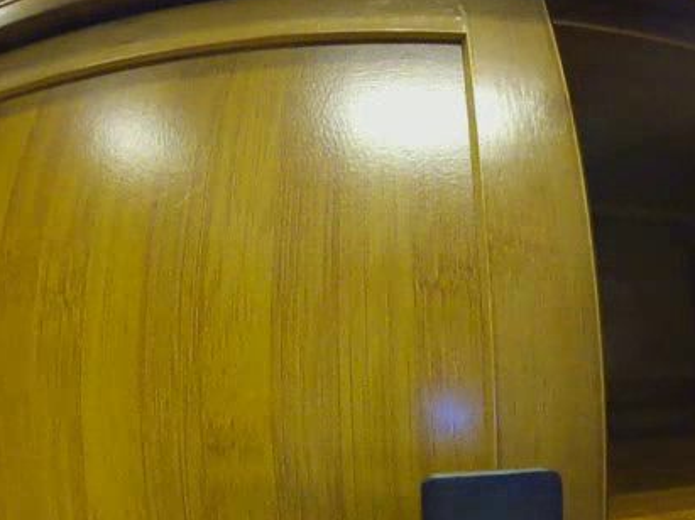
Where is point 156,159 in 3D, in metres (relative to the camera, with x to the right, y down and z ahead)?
(-0.063, -0.040, 0.170)

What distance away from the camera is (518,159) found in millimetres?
162

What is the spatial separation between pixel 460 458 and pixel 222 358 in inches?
2.93

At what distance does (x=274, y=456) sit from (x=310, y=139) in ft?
0.358

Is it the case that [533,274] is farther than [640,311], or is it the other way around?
[640,311]

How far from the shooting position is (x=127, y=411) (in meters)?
0.145

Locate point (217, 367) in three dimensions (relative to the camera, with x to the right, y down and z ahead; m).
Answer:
(-0.037, 0.033, 0.148)

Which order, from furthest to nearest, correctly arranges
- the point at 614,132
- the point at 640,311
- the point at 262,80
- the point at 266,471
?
the point at 640,311 > the point at 614,132 > the point at 262,80 > the point at 266,471

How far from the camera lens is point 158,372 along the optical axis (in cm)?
14.8

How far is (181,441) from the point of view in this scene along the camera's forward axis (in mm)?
142

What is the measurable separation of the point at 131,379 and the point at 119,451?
0.025 m

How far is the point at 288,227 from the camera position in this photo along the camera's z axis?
160mm

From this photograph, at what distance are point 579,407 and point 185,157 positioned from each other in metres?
0.149

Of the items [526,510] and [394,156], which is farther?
[394,156]

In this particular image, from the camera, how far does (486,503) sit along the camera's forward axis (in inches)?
3.94

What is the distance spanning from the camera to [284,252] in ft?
0.517

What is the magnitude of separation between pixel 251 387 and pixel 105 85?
0.459 ft

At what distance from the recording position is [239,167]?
16.7 cm

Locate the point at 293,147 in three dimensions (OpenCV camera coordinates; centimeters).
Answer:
(-1.8, -4.1, 16.8)

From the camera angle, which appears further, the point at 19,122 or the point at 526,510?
the point at 19,122

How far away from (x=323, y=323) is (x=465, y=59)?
0.376 ft

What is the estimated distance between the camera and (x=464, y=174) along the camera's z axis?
16.4cm

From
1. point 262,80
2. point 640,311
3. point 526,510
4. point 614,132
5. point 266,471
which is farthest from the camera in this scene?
point 640,311
